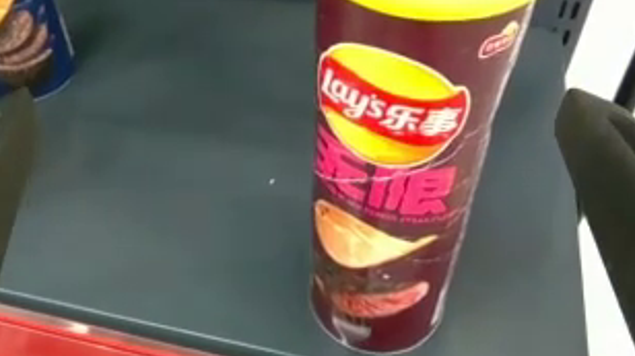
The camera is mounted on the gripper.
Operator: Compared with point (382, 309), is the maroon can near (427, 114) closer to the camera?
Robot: yep
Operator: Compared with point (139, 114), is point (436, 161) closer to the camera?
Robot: yep
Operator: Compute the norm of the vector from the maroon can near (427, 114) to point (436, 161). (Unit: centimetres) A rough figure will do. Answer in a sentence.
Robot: Taking depth into account, the maroon can near (427, 114) and point (436, 161) are 2 cm apart.
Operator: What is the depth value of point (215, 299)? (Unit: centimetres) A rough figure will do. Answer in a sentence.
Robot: The camera is separated from point (215, 299) by 35 cm.
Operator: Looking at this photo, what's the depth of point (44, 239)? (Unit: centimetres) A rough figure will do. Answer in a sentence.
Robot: The distance from the camera to point (44, 239) comes out to 37 cm.
